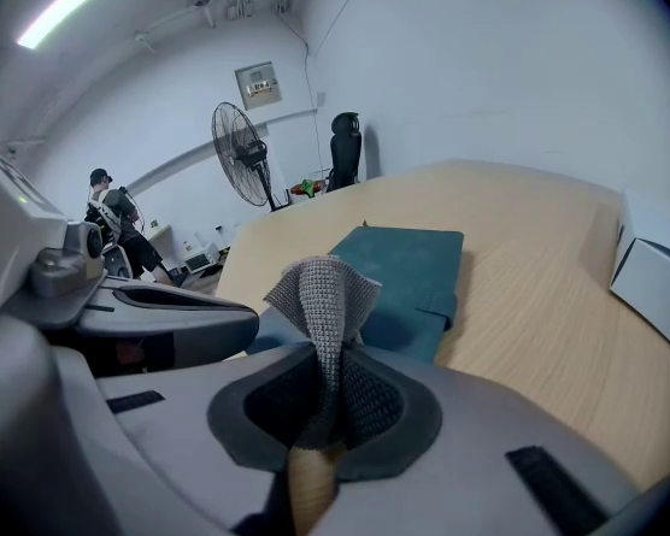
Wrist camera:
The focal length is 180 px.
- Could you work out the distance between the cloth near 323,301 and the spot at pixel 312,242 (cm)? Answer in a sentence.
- I get 21.2 cm.
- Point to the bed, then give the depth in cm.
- I can't spot any bed.
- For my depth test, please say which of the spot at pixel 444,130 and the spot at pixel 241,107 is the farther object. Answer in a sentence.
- The spot at pixel 241,107 is further.
